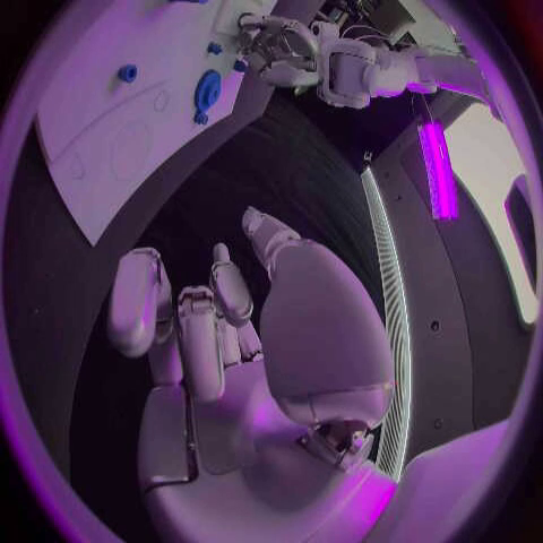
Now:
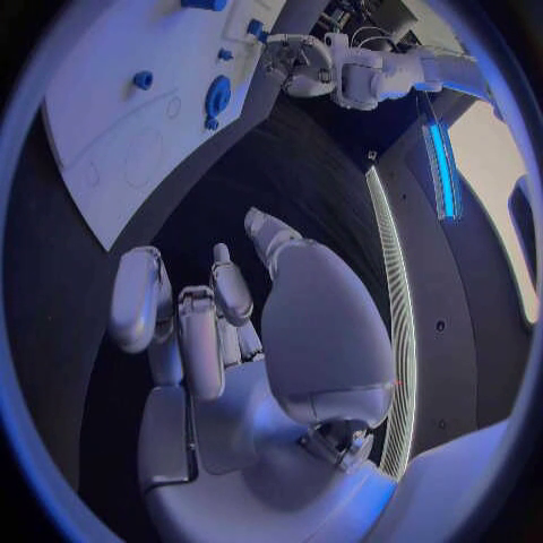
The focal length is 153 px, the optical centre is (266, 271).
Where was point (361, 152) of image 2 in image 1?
[357, 153]
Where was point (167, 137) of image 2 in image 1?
[155, 130]
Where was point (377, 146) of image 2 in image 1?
[372, 147]
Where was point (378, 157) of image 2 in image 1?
[374, 158]
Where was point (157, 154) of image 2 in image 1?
[145, 147]
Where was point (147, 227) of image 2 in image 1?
[136, 222]
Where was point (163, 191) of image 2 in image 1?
[152, 186]
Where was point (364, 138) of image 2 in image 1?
[360, 139]
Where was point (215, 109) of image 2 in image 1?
[204, 103]
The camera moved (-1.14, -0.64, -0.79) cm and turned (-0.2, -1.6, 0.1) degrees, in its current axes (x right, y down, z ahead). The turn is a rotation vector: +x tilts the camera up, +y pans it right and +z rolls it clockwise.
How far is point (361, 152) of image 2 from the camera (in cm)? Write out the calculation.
In image 1: (357, 153)
Lens distortion: too large to triangulate
Depth ≈ 221.8 cm
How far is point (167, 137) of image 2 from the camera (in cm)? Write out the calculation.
In image 1: (155, 130)
Lens distortion: too large to triangulate
Depth ≈ 14.8 cm
